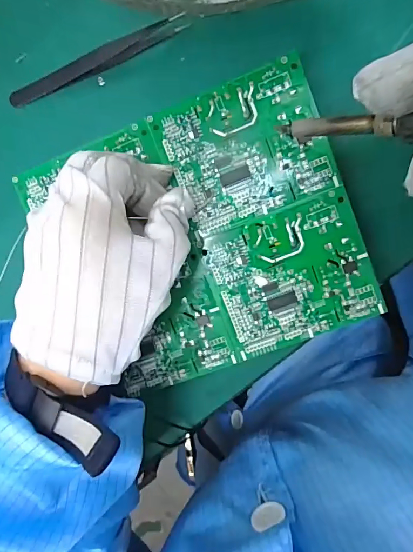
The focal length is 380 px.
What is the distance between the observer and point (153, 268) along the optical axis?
187 millimetres

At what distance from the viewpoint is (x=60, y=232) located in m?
0.18

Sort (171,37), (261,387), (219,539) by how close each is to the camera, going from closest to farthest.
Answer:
(219,539) → (171,37) → (261,387)

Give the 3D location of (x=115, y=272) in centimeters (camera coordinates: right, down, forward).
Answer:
(-4.3, -0.2, 17.9)

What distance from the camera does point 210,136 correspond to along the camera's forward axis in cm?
23.6

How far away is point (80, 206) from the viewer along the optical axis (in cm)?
17.7

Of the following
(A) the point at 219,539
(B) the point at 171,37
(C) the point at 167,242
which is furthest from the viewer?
(B) the point at 171,37

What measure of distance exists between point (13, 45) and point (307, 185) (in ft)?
0.73

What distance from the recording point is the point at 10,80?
0.868 feet

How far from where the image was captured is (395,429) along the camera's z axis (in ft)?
0.75

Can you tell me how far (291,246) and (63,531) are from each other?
20.0 centimetres

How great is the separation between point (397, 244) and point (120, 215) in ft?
0.59

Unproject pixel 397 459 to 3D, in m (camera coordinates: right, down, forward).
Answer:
(0.105, 0.101, 0.209)

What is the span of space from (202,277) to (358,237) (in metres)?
0.10

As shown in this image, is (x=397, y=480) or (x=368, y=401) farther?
(x=368, y=401)

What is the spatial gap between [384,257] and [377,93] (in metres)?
0.13

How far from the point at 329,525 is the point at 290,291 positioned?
0.13 meters

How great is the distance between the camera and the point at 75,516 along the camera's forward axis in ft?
0.65

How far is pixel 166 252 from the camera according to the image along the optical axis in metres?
0.19

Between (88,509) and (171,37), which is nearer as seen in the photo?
(88,509)

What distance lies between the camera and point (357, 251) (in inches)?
9.30

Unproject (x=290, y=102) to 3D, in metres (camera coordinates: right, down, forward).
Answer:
(0.050, -0.103, 0.230)
